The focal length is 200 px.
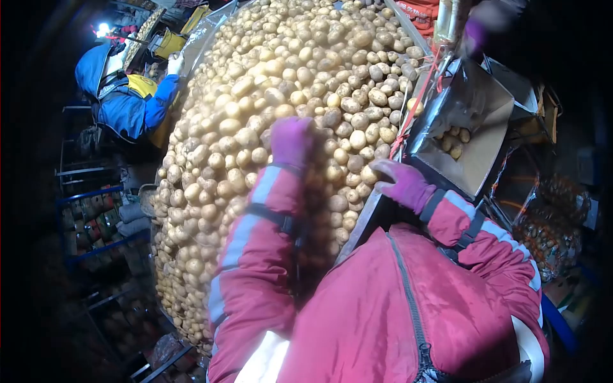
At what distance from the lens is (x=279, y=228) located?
0.335 meters

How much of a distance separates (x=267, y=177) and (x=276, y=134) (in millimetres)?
102

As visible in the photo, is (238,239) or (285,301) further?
(238,239)

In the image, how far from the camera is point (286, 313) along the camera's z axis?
0.246 meters

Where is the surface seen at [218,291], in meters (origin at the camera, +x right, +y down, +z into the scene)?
(-0.143, 0.136, 0.232)

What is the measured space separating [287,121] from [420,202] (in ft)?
1.045

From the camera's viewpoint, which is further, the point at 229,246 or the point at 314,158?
the point at 314,158

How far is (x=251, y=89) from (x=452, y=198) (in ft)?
1.776

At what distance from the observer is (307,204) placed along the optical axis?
0.499 m

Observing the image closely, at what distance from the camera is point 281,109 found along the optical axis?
1.434 ft

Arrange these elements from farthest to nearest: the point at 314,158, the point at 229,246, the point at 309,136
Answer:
the point at 314,158 → the point at 309,136 → the point at 229,246

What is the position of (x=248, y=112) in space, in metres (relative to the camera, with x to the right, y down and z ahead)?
(-0.191, -0.230, 0.481)

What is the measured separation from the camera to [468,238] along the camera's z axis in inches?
10.36

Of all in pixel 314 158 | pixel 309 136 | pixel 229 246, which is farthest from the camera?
pixel 314 158

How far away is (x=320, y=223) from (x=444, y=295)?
1.268 ft

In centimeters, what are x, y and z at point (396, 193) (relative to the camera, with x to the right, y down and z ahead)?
(15.7, -0.6, 37.0)

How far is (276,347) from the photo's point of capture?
0.594ft

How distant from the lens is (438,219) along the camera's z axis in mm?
301

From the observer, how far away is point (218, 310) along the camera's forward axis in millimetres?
216

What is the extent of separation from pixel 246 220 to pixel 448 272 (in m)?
0.318

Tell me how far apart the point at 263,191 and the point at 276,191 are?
0.080 ft

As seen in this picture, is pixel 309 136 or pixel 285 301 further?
pixel 309 136

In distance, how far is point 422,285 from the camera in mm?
191
